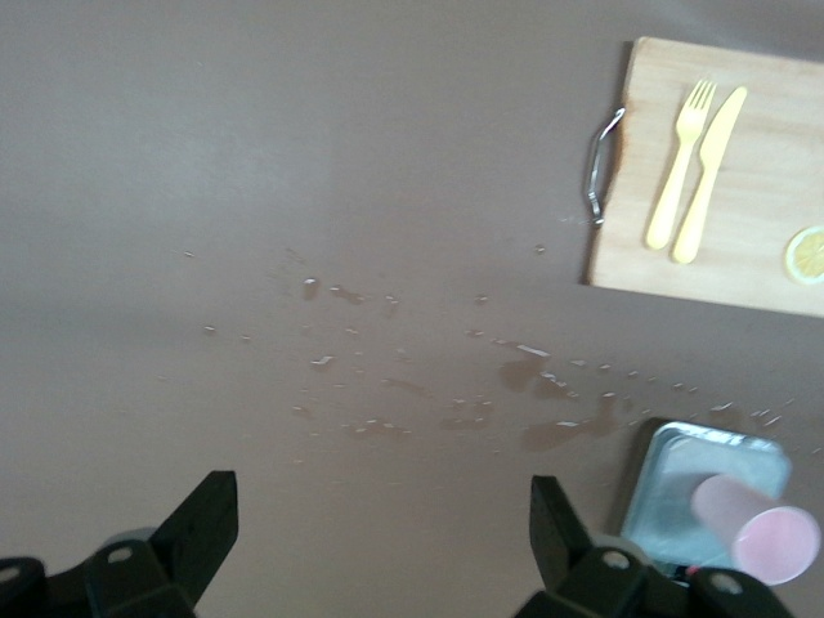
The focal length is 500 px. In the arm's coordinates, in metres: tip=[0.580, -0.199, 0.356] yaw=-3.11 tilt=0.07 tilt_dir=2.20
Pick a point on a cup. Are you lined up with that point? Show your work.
Cup: at (760, 524)
Spot straight below the gripper: (393, 325)
Offset right in the picture ≈ 0.325 m
Offset up in the picture ≈ -0.172 m
Picture right, in the arm's axes = (cos(yaw), sin(yaw)) = (cos(-3.11), sin(-3.11)) = (-1.000, -0.032)
Picture up, in the arm's axes = (-sin(yaw), cos(yaw)) = (0.032, -1.000)
Move = offset right × picture right + offset up × picture up = 0.325 × (-1.000, -0.032) + (-0.172) × (0.032, -1.000) = (-0.331, 0.162) m
New position = tip + move = (0.580, -0.199) + (-0.331, 0.162) = (0.249, -0.037) m
Distance to move = √((-0.331)² + 0.162²) = 0.369 m
Lined up (within 0.02 m)? 0.369 ≥ 0.02, so no
